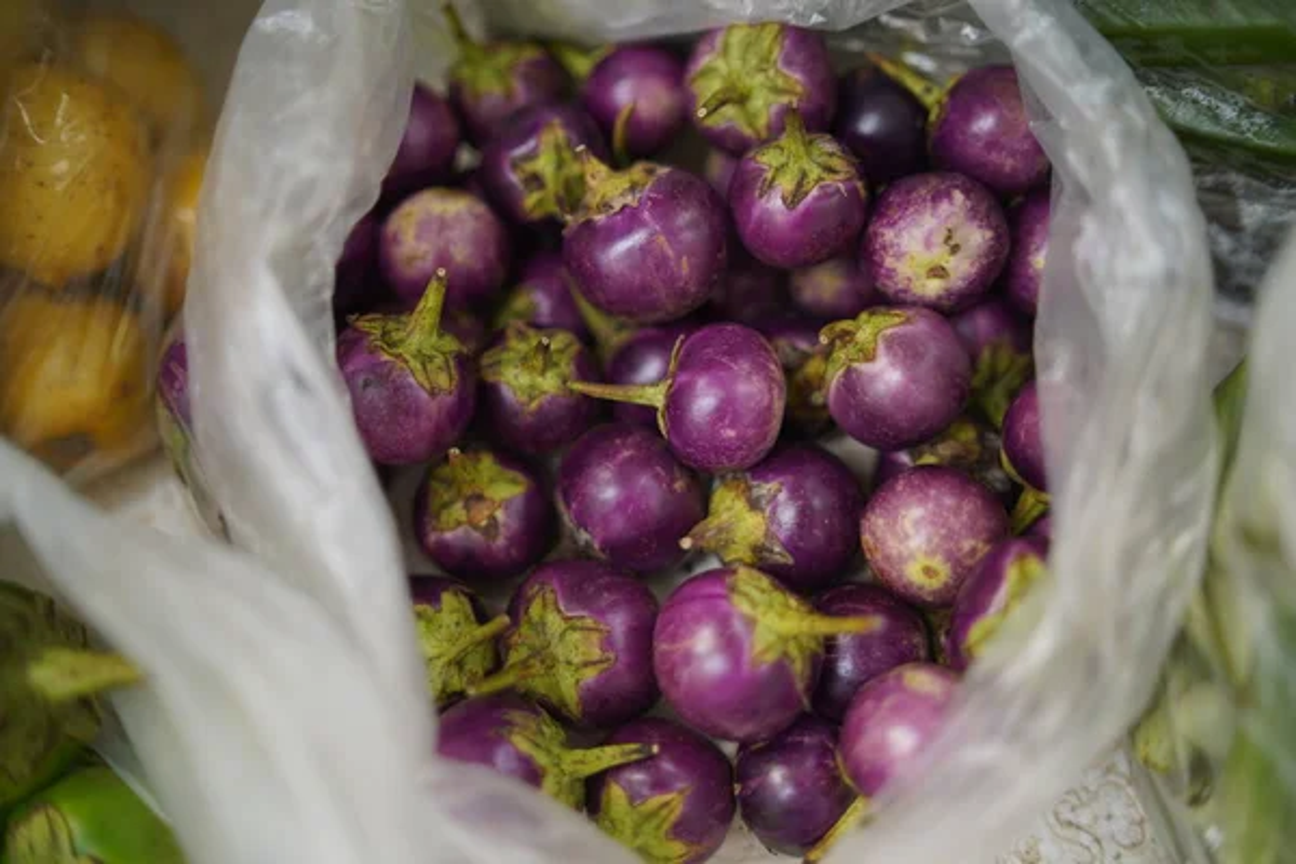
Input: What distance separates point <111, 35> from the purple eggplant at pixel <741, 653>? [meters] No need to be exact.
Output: 0.27 m
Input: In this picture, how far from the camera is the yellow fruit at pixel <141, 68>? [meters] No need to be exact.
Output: 0.56 m
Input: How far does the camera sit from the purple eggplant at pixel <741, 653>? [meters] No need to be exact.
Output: 0.48 m
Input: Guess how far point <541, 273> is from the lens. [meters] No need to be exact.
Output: 0.56 m
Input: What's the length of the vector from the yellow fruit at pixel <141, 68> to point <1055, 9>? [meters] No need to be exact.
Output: 0.27 m
